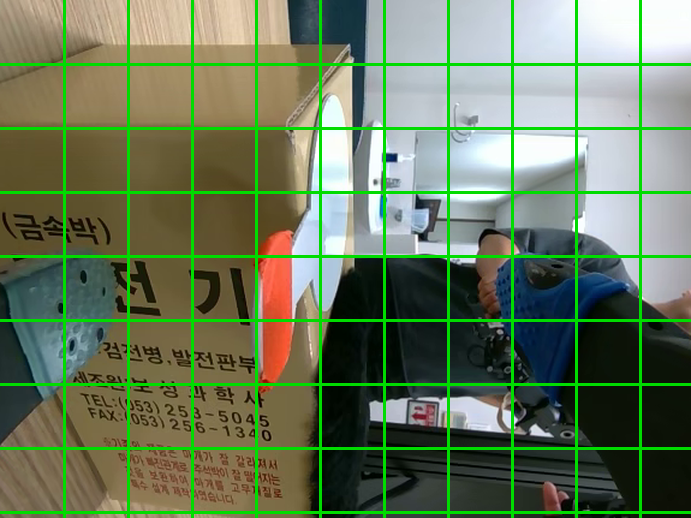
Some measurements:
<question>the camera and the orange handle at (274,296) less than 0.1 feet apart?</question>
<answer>No</answer>
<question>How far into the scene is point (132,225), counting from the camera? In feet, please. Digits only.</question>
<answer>0.4</answer>
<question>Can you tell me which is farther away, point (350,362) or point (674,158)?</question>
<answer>point (674,158)</answer>
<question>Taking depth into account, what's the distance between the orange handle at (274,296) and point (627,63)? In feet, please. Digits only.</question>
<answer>8.5</answer>
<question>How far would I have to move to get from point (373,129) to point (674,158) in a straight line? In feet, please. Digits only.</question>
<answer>5.3</answer>
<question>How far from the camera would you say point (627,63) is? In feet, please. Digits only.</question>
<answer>7.0</answer>
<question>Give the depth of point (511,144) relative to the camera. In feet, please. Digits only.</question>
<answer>8.5</answer>
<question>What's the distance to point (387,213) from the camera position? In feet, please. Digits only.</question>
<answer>8.5</answer>
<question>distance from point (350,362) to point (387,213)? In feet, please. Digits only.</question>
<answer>8.0</answer>
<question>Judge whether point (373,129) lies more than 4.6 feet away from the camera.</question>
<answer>Yes</answer>
